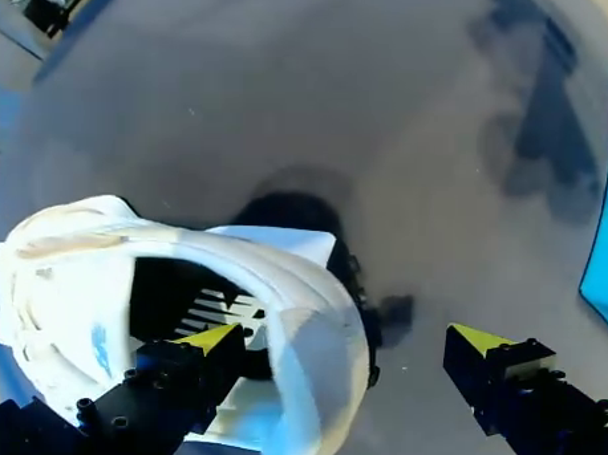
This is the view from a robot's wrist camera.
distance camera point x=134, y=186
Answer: Approx. 17.2 centimeters.
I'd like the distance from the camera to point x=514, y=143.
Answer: Approx. 16.6 centimeters.
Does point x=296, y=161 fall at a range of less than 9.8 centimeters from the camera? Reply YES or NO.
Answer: NO.
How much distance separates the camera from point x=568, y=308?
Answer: Approx. 16.4 centimeters.
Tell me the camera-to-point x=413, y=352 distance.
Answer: Approx. 16.8 centimeters.
